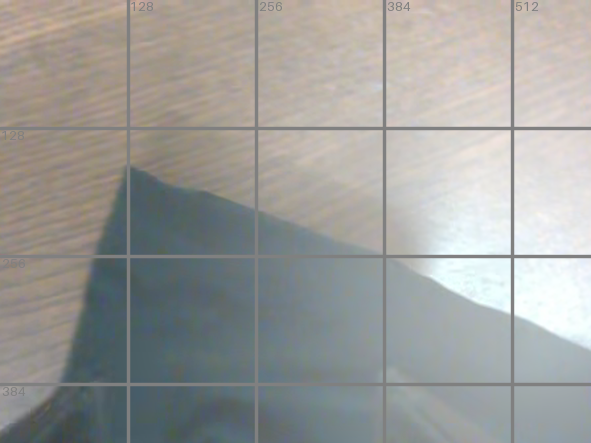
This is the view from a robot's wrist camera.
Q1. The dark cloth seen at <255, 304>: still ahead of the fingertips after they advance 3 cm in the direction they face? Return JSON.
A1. {"answer": true}

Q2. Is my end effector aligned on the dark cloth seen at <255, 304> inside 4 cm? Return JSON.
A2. {"answer": true}

